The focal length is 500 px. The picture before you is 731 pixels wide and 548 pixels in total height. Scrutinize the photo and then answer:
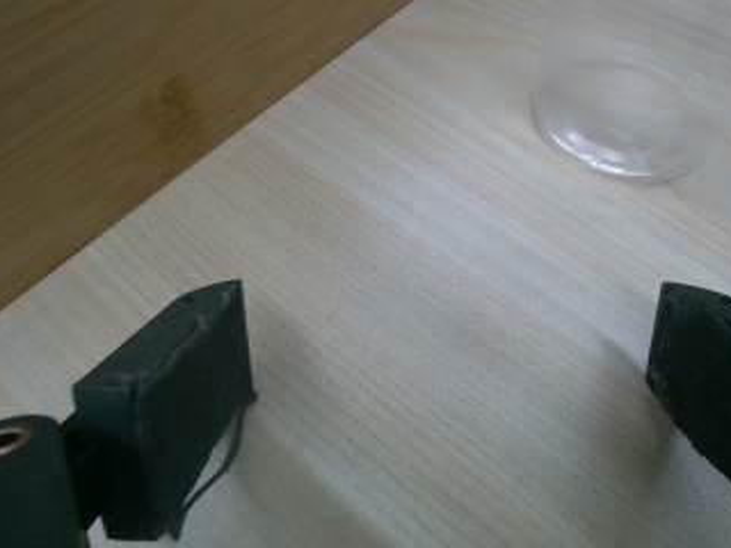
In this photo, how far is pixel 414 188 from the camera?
0.409 feet

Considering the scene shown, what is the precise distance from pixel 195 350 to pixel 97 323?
55mm

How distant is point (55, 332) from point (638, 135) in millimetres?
138

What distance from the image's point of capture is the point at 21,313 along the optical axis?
0.115 meters

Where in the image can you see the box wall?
(92,126)

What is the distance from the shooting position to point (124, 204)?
4.87 inches

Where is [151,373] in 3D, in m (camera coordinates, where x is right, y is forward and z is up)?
(-0.026, 0.062, -0.012)

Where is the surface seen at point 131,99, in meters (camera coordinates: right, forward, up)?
(-0.050, 0.110, 0.037)

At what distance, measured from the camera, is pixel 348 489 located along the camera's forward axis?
0.301 ft

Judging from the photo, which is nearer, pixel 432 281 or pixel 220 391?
pixel 220 391

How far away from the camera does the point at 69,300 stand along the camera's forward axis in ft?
0.380

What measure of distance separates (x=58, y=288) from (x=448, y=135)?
0.102 metres

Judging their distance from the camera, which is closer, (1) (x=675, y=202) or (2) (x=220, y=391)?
(2) (x=220, y=391)

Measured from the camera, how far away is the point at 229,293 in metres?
0.082

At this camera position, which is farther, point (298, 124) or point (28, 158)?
point (298, 124)

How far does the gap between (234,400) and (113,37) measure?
7.4cm

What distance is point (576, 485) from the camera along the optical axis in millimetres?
87

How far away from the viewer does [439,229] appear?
0.389ft
